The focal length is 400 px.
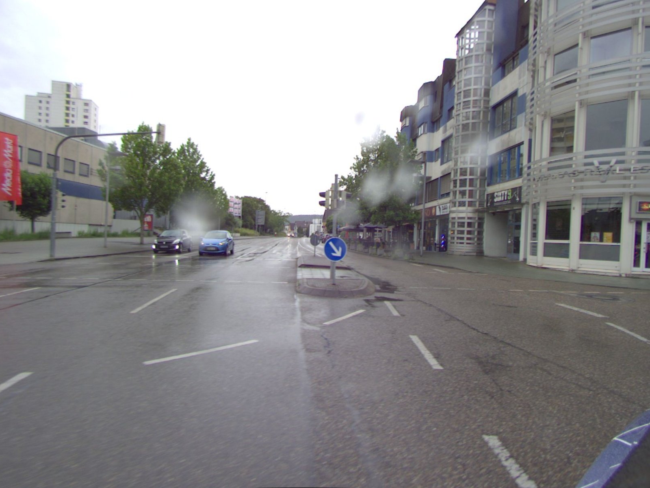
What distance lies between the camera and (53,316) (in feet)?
21.4

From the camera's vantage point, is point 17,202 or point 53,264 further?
point 17,202

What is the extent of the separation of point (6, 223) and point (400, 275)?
1554 inches

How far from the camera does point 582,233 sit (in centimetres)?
1857

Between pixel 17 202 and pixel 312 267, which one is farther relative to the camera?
pixel 17 202

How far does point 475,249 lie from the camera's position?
2938cm

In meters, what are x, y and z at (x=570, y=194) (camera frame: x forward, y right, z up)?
(19.10, 11.24, 2.15)

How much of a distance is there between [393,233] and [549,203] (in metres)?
38.4

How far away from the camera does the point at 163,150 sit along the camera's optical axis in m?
32.0

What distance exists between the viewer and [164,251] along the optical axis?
2395cm

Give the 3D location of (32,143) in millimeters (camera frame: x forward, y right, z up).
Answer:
(39051, -29541, 9763)

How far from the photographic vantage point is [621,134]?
66.9 ft

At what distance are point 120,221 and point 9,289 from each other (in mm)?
47533

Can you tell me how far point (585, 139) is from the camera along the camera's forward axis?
18.5m

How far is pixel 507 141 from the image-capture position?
88.8 feet

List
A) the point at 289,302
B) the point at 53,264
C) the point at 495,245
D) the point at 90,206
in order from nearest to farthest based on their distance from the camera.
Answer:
the point at 289,302, the point at 53,264, the point at 495,245, the point at 90,206

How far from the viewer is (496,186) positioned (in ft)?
92.9

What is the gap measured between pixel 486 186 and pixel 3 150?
117 ft

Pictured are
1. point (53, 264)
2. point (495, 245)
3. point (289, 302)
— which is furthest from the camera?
point (495, 245)

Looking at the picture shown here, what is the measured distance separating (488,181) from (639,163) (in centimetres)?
1397

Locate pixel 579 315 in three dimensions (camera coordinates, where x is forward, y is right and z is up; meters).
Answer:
(8.21, 4.99, -1.34)

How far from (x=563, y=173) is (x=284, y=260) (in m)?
13.9

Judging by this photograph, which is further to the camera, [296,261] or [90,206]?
[90,206]
